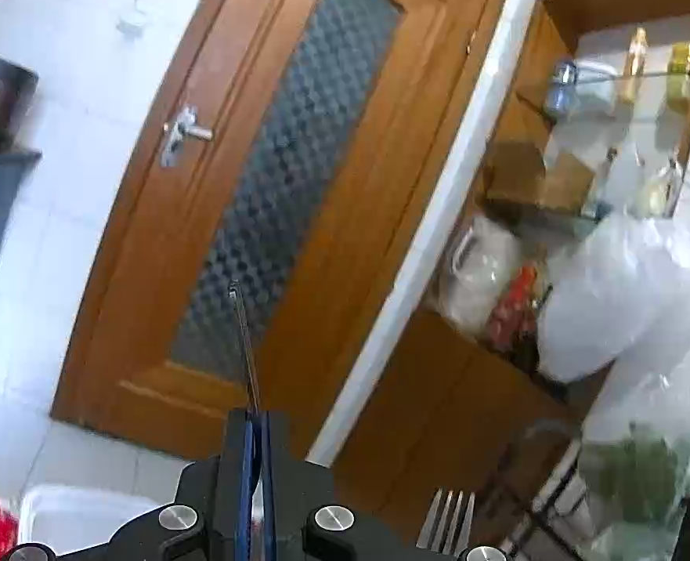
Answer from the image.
Question: The spot at pixel column 243, row 468 — depth?
Options: 63 mm | 94 mm
Answer: 94 mm

Question: Which of the spot at pixel column 452, row 441 and the spot at pixel column 193, row 349 is at the front, depth-wise?
Options: the spot at pixel column 452, row 441 | the spot at pixel column 193, row 349
Answer: the spot at pixel column 452, row 441

Question: Which lies at the greater depth: the spot at pixel column 40, row 119 or the spot at pixel column 601, row 371?
Options: the spot at pixel column 601, row 371 | the spot at pixel column 40, row 119
Answer: the spot at pixel column 40, row 119

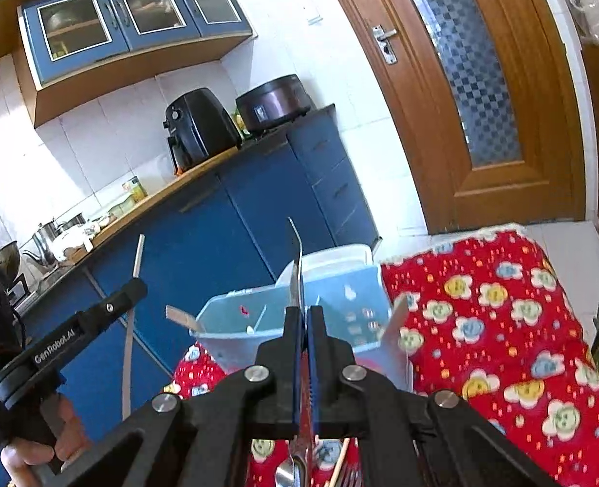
Question: The spot at pixel column 316, row 381 — depth?
Options: 133 mm | 223 mm | 373 mm | 79 mm
Answer: 79 mm

Question: Which of the spot at pixel column 106, row 271 and the spot at pixel column 337, row 204 is at the front, depth-wise?
Options: the spot at pixel column 337, row 204 | the spot at pixel column 106, row 271
Answer: the spot at pixel column 106, row 271

Question: Which lies at the greater depth: the spot at pixel column 109, row 36 or the spot at pixel column 83, row 365?
Options: the spot at pixel column 109, row 36 | the spot at pixel column 83, row 365
Answer: the spot at pixel column 109, row 36

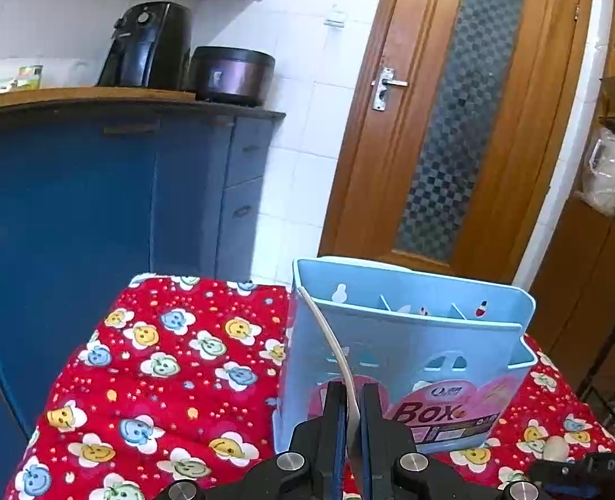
Question: The spot at pixel column 227, row 465 — depth?
Options: 214 mm | 432 mm
Answer: 214 mm

Question: Which of the spot at pixel column 479, row 262 and the spot at pixel column 502, row 65 is at the front, depth-wise?
Options: the spot at pixel column 502, row 65 | the spot at pixel column 479, row 262
Answer: the spot at pixel column 502, row 65

Question: Which lies at the greater depth: the spot at pixel column 243, row 278 or the spot at pixel column 518, row 190?
Options: the spot at pixel column 243, row 278 | the spot at pixel column 518, row 190
Answer: the spot at pixel column 243, row 278

